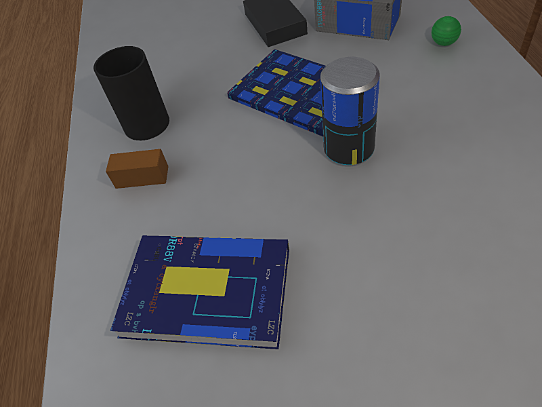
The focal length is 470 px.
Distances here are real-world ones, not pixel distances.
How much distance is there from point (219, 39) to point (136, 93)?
25.8cm

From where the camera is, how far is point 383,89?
2.258ft

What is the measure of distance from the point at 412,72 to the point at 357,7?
140mm

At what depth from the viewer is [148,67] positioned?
62.5 centimetres

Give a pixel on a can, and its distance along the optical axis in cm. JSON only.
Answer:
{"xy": [349, 109], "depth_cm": 52.8}

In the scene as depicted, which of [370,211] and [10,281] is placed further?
[10,281]

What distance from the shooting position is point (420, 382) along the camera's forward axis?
432 millimetres

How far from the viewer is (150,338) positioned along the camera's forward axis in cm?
48.8

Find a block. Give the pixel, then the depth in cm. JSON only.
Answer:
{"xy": [137, 168], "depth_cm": 60.0}

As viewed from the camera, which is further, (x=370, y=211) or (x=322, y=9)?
(x=322, y=9)

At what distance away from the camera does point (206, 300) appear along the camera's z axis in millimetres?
487

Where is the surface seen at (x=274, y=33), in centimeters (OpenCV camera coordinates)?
(0.5, -27.8, 77.4)

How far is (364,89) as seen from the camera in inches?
20.11

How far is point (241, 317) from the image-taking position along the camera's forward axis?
0.471 m

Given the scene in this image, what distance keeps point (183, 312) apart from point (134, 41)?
0.571 meters

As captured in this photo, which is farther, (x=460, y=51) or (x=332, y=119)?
(x=460, y=51)

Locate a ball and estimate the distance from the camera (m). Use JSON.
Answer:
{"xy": [446, 30], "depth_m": 0.702}

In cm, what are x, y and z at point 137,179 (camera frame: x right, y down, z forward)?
(-17.5, -3.1, 61.6)

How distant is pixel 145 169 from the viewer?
0.601 m

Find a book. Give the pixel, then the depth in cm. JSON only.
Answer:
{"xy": [205, 292], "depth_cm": 49.4}

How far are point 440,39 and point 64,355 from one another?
66.0 cm
